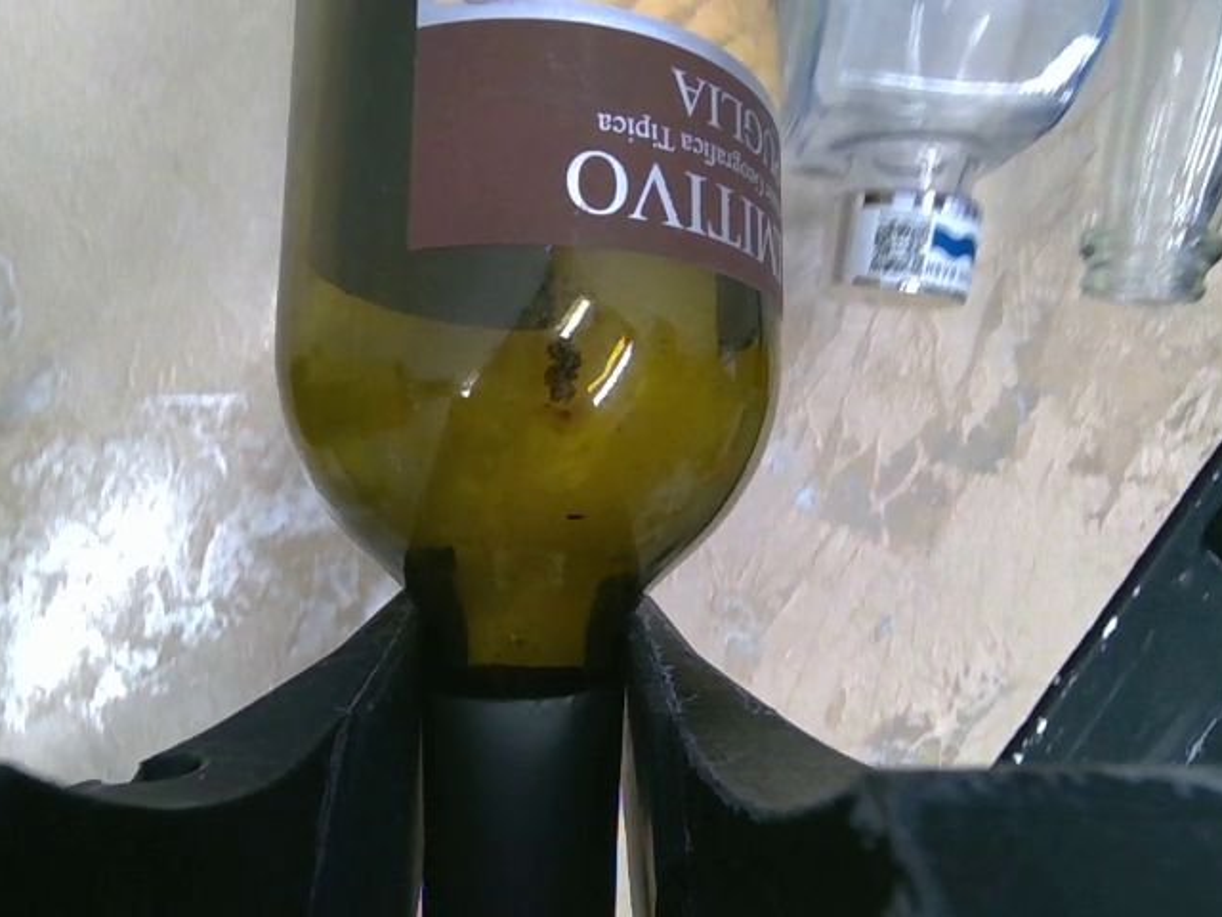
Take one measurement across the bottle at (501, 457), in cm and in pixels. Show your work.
Real size: about 6.0 cm
Opposite edges: (304, 457), (755, 457)
Apparent size = 755 - 304 = 451 px
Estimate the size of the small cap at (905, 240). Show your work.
Real size: about 2.9 cm
Opposite edges: (845, 232), (976, 250)
Apparent size = sqrt((976 - 845)^2 + (250 - 232)^2) = 132 px
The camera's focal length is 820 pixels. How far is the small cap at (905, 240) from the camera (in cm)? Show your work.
Depth = focal length * real size / apparent size = 820 * 2.9 / 132 = 18.0 cm
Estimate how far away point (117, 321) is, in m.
0.200
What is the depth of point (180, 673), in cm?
21.5
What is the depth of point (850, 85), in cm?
17.1
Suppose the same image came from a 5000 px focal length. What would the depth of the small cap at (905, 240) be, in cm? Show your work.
Depth = focal length * real size / apparent size = 5000 * 2.9 / 132 = 109.8 cm
